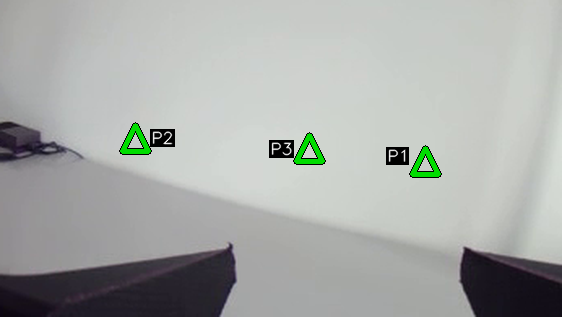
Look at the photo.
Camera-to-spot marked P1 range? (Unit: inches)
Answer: 31.7 in
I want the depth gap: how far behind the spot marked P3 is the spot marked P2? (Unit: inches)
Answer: 5.4 in
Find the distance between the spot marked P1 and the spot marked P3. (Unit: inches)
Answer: 10.7 in
